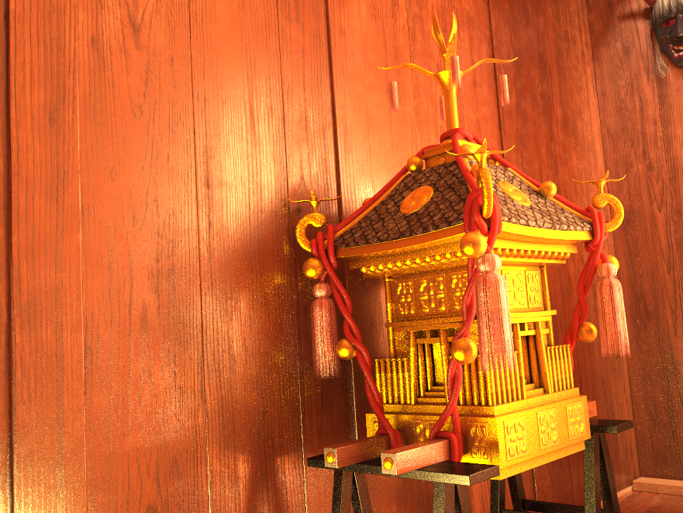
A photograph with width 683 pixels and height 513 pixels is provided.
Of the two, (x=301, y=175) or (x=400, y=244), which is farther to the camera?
(x=301, y=175)

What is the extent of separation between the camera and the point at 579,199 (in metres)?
2.77

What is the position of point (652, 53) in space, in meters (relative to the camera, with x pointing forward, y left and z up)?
(2.83, -1.33, 0.87)

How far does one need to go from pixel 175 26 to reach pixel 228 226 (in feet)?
1.51

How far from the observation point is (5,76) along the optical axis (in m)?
1.31

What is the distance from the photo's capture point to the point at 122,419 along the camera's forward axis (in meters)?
1.38

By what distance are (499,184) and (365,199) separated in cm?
35

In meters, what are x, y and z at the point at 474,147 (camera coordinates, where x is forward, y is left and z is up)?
(1.68, -0.33, 0.27)

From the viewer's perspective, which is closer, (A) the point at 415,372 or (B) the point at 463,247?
(B) the point at 463,247

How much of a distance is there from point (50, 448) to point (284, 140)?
0.88 m

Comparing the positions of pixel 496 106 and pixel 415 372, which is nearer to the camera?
pixel 415 372

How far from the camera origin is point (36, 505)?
1.25 metres

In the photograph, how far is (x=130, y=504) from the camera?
4.48 ft

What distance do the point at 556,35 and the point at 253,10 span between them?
1593 mm

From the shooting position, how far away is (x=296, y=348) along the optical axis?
1.68m

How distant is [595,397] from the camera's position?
264 cm

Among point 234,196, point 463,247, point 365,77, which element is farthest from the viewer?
point 365,77

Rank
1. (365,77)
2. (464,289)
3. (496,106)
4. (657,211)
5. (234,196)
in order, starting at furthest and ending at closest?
(657,211), (496,106), (365,77), (234,196), (464,289)

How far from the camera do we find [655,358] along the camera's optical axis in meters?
2.78

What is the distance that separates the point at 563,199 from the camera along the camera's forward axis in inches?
65.9

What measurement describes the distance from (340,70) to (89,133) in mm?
750

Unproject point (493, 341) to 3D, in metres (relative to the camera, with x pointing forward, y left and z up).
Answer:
(1.27, -0.29, -0.16)

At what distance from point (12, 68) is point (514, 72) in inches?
69.9
